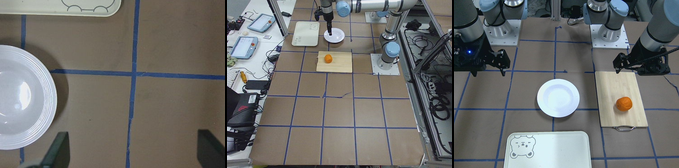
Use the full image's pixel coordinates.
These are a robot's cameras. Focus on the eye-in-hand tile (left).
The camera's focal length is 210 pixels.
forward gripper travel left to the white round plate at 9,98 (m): 0.299
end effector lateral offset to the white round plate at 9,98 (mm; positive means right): -250
